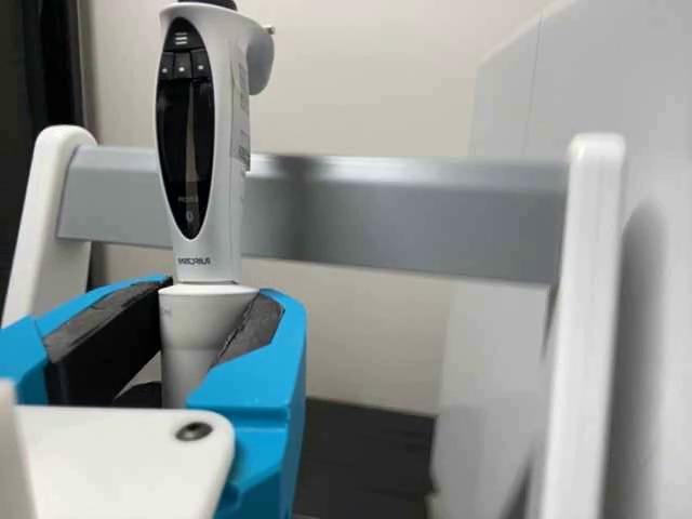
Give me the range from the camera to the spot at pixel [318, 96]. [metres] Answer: Close to 0.858 m.
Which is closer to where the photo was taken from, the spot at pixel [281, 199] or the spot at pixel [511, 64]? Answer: The closer one is the spot at pixel [281, 199].
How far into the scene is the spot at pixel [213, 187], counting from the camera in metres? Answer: Its depth is about 0.124 m.
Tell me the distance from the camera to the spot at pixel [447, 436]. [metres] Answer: Roughly 0.486 m.
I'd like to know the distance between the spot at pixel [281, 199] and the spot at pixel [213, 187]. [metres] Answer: About 0.099 m apart.
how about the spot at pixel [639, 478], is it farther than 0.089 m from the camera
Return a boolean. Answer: true
